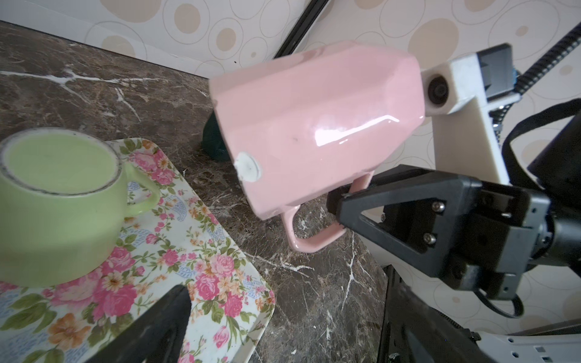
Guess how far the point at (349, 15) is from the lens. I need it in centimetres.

59.2 centimetres

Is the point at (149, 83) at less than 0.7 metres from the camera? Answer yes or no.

Yes

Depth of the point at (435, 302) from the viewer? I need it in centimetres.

60.5 centimetres

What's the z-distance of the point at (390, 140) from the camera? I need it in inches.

4.5 inches

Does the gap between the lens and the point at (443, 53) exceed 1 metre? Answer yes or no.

No

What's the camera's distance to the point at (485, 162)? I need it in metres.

0.138 metres

